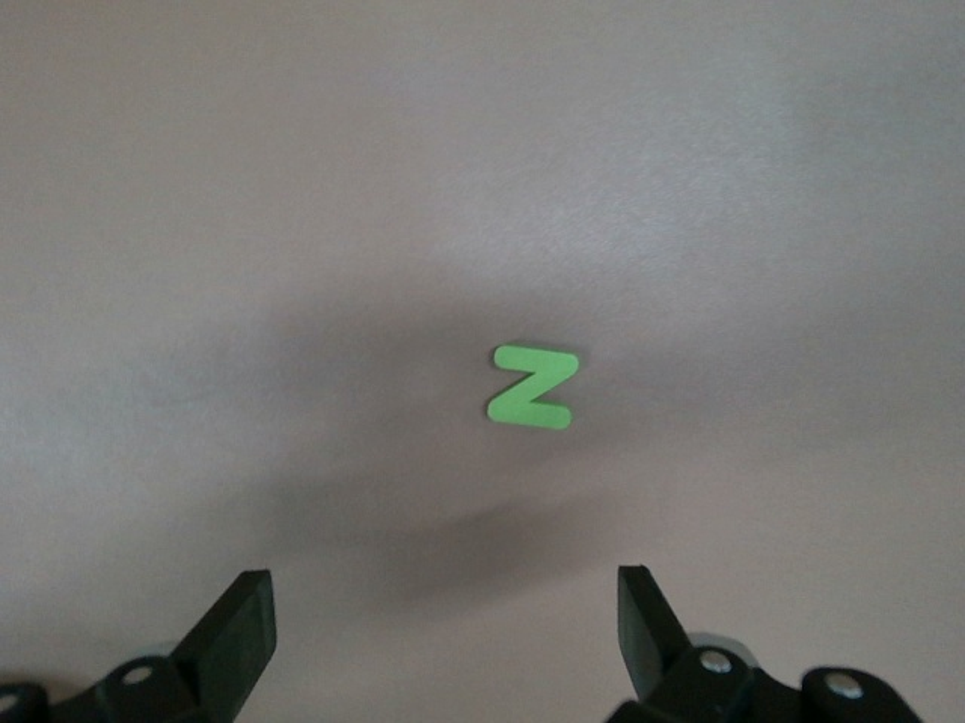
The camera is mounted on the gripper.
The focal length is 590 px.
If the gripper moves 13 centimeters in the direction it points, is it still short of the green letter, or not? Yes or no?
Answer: No
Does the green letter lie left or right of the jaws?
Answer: right
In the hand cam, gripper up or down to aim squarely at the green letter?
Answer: up
